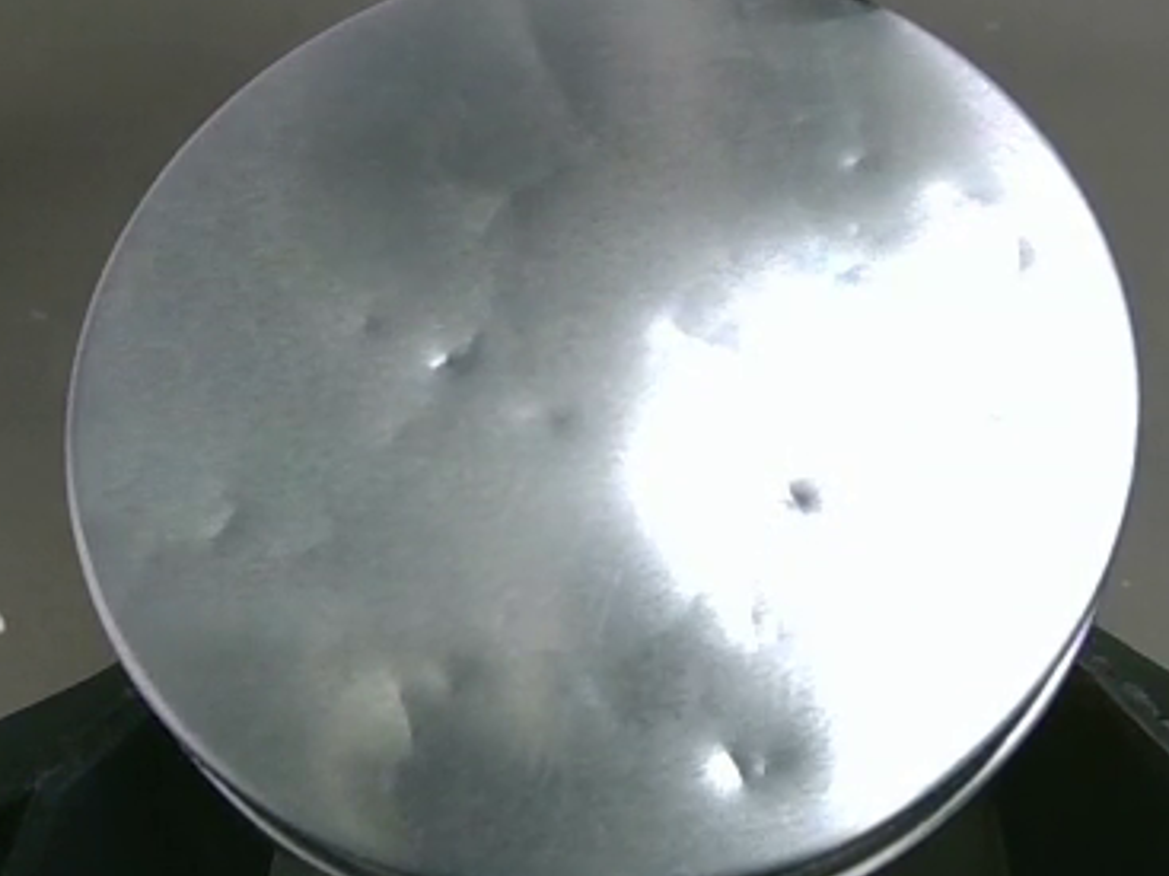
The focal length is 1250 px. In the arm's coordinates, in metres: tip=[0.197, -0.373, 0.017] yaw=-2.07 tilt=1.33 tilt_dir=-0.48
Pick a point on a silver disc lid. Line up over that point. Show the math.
Silver disc lid: at (600, 422)
Going straight down, the gripper lands at: (635, 614)
Error right in the picture: about 0.005 m (measured in the arm's xy plane; from this camera angle, the point appears left of the landing spot)
Error up in the picture: about -0.007 m (measured in the arm's xy plane; from this camera angle, the point appears above the landing spot)
Picture right, in the arm's axes = (cos(yaw), sin(yaw)) = (cos(-2.07), sin(-2.07)) = (-0.479, -0.878)
Picture up, in the arm's axes = (-sin(yaw), cos(yaw)) = (0.878, -0.479)
Move = error right * picture right + error up * picture up = 0.005 * (-0.479, -0.878) + (-0.007) * (0.878, -0.479) = (-0.009, -0.001) m
New position = tip + move = (0.197, -0.373) + (-0.009, -0.001) = (0.188, -0.374) m
Length of the move = sqrt((-0.009)^2 + (-0.001)^2) = 0.009 m
Lined up to begin with (within 0.02 m)? 0.009 < 0.02, so yes
